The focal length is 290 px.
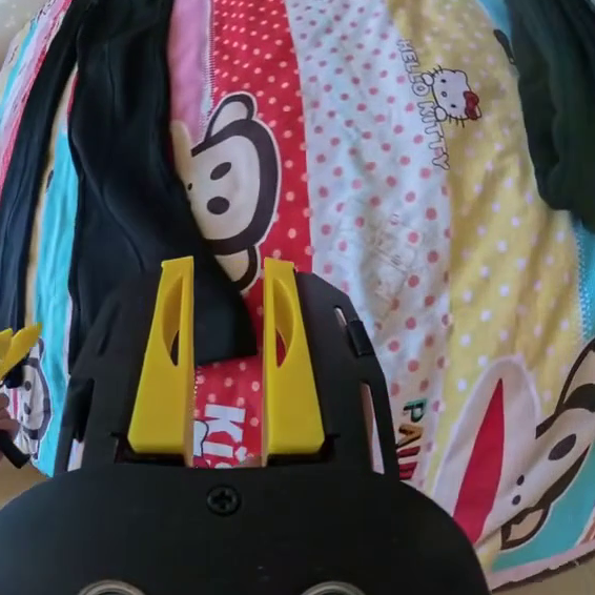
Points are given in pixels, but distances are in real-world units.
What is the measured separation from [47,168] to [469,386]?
58.5 centimetres

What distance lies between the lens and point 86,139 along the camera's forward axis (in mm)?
276

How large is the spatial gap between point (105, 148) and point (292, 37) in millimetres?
247

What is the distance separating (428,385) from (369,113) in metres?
0.19

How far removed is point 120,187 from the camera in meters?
0.25

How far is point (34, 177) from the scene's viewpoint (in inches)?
12.64

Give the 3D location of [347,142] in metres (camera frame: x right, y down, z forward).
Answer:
(0.041, -0.111, 0.199)

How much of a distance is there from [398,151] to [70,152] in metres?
0.41

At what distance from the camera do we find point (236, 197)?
0.745 ft

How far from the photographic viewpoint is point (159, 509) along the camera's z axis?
4.2 cm

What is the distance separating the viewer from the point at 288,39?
21.2 centimetres

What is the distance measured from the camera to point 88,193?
0.924 feet

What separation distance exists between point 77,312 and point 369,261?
32.6cm

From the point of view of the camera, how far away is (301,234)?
0.21 meters

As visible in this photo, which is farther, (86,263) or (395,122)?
(86,263)

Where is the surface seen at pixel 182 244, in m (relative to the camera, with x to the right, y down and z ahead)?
(-0.096, -0.044, 0.231)

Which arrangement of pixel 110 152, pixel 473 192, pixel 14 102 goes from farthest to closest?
1. pixel 14 102
2. pixel 110 152
3. pixel 473 192

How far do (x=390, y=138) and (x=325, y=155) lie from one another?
0.05 m

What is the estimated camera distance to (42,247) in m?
0.32

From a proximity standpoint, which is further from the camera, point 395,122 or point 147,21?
point 147,21

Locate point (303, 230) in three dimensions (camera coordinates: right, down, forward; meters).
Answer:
(0.005, -0.047, 0.209)

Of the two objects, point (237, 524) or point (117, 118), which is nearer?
point (237, 524)

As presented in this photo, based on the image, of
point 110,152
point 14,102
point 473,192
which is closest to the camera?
point 473,192
